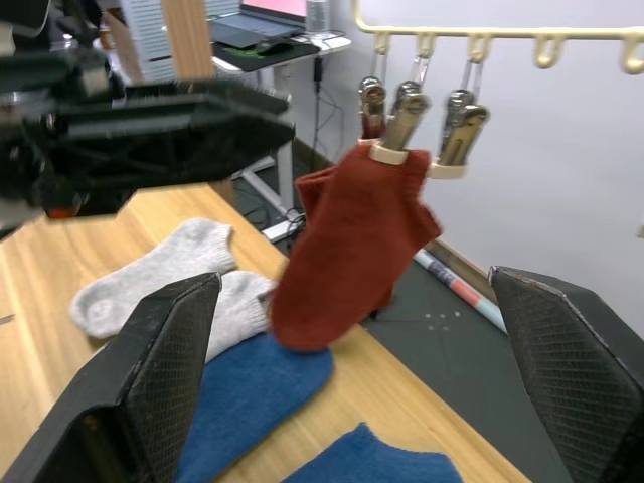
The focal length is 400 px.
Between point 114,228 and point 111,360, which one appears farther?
point 114,228

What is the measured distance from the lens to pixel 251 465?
287 mm

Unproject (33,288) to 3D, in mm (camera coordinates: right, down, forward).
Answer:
(-303, 51, 408)

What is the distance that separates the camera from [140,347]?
6.6 cm

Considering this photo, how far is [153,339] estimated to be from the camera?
0.221 ft

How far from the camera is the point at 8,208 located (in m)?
0.13

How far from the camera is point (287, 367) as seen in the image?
1.105 feet

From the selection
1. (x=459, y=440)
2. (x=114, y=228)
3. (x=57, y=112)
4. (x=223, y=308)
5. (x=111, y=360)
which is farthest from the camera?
(x=114, y=228)

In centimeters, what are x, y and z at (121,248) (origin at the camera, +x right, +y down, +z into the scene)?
(-23.4, 1.0, 45.3)

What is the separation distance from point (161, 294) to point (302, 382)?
0.27 m

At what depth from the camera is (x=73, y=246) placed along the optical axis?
1.493 ft

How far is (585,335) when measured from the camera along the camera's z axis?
2.67 inches

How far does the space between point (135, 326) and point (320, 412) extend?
277mm

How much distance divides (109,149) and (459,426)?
1.007 feet

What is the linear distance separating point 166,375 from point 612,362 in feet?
0.24

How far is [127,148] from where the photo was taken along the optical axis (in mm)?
120

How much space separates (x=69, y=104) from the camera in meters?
0.12

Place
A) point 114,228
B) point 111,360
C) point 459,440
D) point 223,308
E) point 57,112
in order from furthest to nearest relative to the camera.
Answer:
point 114,228
point 223,308
point 459,440
point 57,112
point 111,360

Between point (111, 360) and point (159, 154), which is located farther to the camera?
point (159, 154)

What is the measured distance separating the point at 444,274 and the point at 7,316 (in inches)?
43.02

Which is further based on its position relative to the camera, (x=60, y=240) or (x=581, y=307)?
(x=60, y=240)

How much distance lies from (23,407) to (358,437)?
27.2cm

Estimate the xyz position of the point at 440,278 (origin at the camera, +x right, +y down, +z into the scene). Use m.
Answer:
(0.371, 0.122, 1.246)
